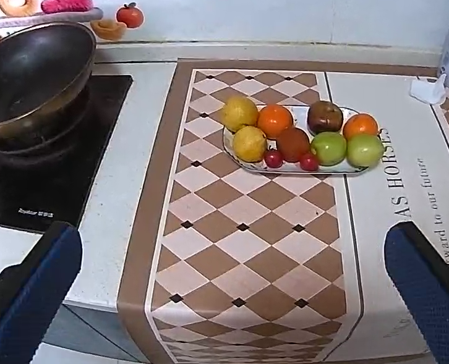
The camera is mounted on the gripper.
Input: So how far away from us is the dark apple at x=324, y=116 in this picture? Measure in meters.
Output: Roughly 0.617 meters.
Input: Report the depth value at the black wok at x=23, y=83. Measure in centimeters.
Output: Approximately 68.9 centimeters.
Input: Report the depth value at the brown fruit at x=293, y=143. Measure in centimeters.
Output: I'd estimate 59.6 centimeters.
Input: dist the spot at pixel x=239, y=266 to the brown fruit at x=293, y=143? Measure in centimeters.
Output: 21.3 centimeters
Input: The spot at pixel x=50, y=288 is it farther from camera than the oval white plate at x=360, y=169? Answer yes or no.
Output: no
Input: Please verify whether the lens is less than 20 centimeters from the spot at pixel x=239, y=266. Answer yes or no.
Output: no
